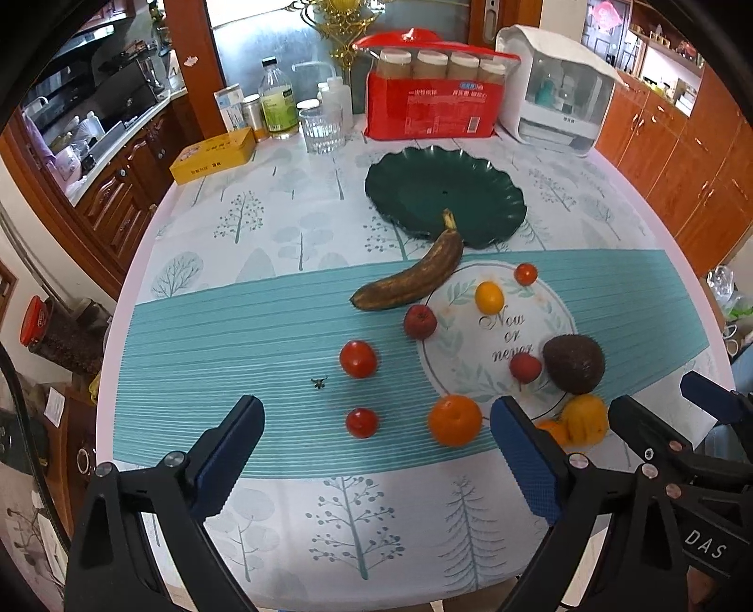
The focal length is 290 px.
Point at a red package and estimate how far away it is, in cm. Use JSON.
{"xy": [404, 109], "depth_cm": 43.1}
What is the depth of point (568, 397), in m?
0.26
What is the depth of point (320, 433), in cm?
25.2
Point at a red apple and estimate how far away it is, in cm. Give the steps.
Location: (419, 324)
Edge pixels: (414, 339), (426, 305)
Apparent size = √((426 - 414)² + (339 - 305)²) = 36 px
True size ≈ 3.5 cm
Depth = focal length × true size / apparent size = 290 × 3.5 / 36 = 28.2 cm
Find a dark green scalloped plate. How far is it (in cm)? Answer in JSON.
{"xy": [414, 183], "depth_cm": 41.3}
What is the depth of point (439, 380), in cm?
27.4
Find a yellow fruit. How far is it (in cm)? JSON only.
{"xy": [584, 419], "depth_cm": 20.2}
